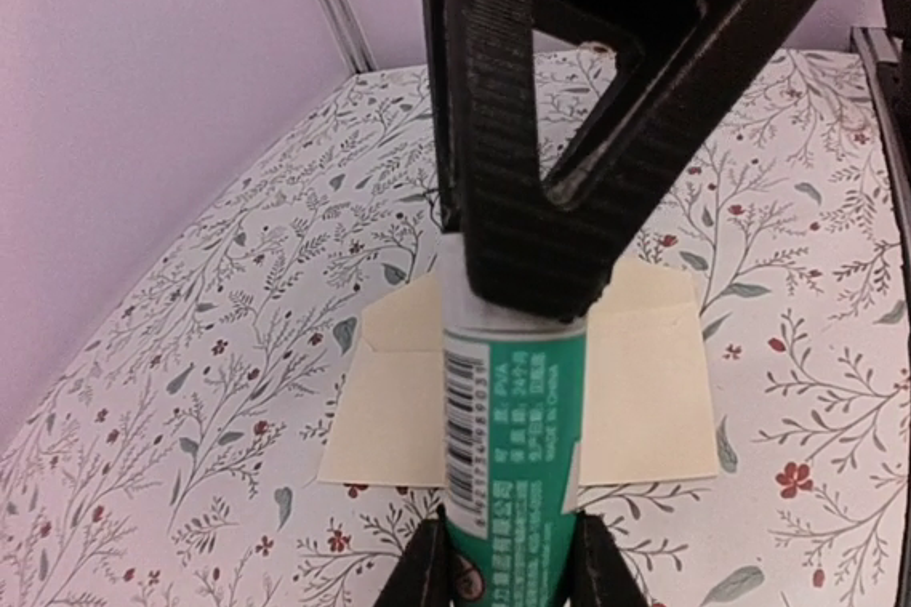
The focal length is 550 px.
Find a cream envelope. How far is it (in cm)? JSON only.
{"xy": [649, 422], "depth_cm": 26.1}
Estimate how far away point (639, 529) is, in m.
0.22
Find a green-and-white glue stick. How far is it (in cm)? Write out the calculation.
Pixel: (514, 365)
Endpoints: (447, 445), (578, 442)
Size in pixels = √((578 - 447)² + (445 - 442)²) = 131 px
True size ≈ 2.0 cm
Distance from the camera = focal length · true size / size in pixels = 550 · 2.0 / 131 = 8.4 cm
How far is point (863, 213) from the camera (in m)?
0.32
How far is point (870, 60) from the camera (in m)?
0.46
